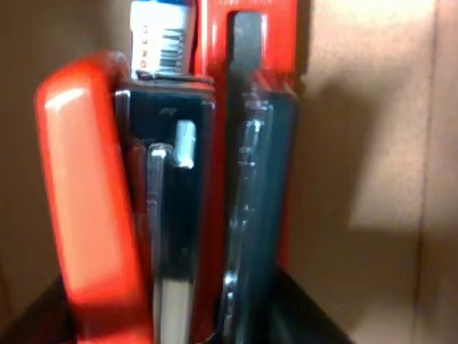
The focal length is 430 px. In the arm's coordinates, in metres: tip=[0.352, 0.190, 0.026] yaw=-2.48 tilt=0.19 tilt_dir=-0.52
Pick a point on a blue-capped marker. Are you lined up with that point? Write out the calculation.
Blue-capped marker: pixel (165, 3)
Going straight down, the gripper lands at: (173, 303)
Offset right in the picture ≈ -0.004 m
Offset up in the picture ≈ 0.064 m
Picture right, in the arm's axes = (cos(yaw), sin(yaw)) = (cos(-2.48), sin(-2.48)) = (-0.789, -0.614)
Picture up, in the arm's axes = (-sin(yaw), cos(yaw)) = (0.614, -0.789)
Move = offset right × picture right + offset up × picture up = -0.004 × (-0.789, -0.614) + 0.064 × (0.614, -0.789) = (0.042, -0.048) m
Goal = tip + move = (0.352, 0.190) + (0.042, -0.048) = (0.394, 0.142) m
Distance to move = √(0.042² + (-0.048)²) = 0.064 m
Lined up (within 0.02 m)? 0.064 ≥ 0.02, so no
